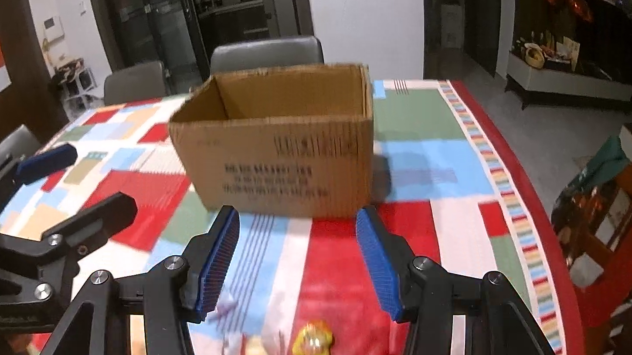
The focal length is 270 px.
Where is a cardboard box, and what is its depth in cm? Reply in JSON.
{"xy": [283, 142], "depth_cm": 26.6}
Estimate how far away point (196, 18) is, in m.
1.500
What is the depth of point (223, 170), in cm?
31.0
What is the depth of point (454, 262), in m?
0.244
